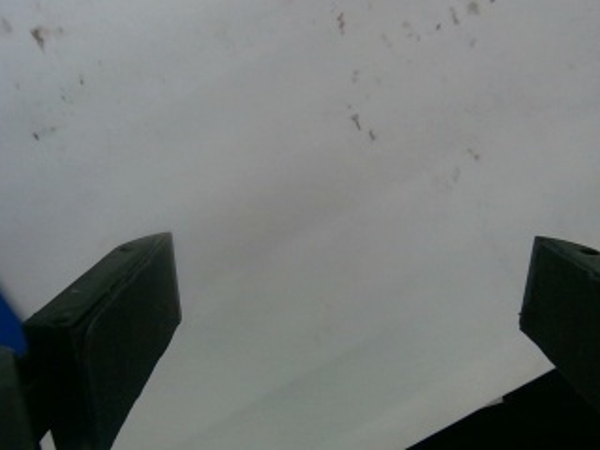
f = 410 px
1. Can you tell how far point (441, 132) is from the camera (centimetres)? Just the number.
19.4
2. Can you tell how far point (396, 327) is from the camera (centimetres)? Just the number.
20.5
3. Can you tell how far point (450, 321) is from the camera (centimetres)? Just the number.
20.6
